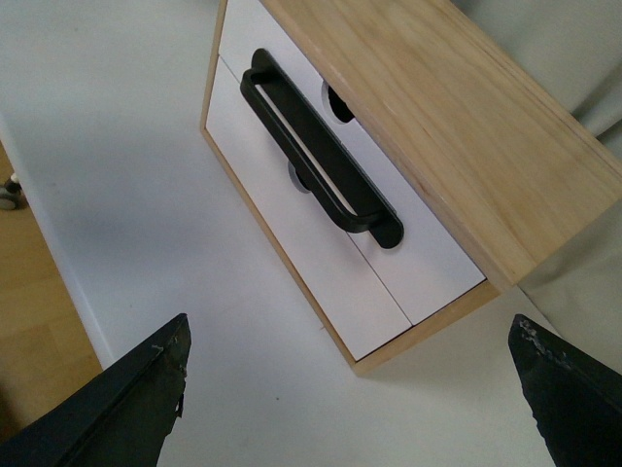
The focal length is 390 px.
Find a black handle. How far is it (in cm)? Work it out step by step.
Pixel: (294, 125)
Endpoints: (296, 171), (337, 139)
Size in pixels = sqrt((337 - 296)**2 + (171 - 139)**2) = 52 px
True size ~ 4.0 cm
Distance from the camera = focal length * true size / size in pixels = 390 * 4.0 / 52 = 30.0 cm
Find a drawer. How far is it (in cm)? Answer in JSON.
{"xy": [426, 271], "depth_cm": 26.4}
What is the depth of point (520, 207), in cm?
26.3
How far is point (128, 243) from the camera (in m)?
0.376
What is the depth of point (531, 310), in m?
0.523
